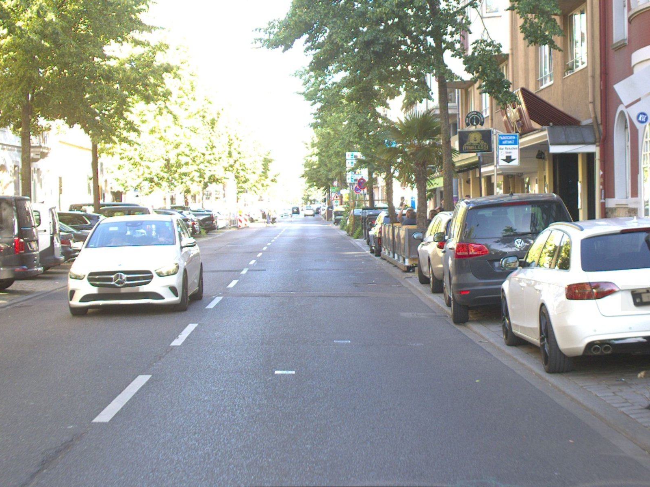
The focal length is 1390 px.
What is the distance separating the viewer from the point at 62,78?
136 ft

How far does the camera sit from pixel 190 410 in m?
10.7

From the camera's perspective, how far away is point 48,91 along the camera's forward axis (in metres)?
41.2

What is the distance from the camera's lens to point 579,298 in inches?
480

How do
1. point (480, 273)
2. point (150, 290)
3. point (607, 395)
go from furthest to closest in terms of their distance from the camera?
point (150, 290), point (480, 273), point (607, 395)

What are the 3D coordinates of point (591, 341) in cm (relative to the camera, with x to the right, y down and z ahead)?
(234, 85, 1223)

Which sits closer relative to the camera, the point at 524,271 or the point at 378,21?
the point at 524,271

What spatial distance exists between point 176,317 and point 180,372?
22.5 ft

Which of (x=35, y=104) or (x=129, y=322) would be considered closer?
(x=129, y=322)

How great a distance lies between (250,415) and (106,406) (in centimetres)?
124

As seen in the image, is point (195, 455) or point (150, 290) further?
point (150, 290)

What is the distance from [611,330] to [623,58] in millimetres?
20742

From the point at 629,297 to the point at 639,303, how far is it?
6.9 inches

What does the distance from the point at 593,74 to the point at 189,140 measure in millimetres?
45956

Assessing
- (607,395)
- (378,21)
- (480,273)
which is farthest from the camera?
(378,21)

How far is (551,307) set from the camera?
1318 cm

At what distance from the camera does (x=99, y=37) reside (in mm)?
36806

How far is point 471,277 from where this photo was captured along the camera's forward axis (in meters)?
18.6

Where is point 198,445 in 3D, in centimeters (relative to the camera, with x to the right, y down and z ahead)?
(-83, 132, 917)

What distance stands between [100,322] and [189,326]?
1.67m

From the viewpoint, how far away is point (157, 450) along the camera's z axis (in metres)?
8.94

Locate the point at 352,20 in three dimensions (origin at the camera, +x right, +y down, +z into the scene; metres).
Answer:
(0.57, -4.71, 29.60)

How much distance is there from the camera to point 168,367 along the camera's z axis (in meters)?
13.7
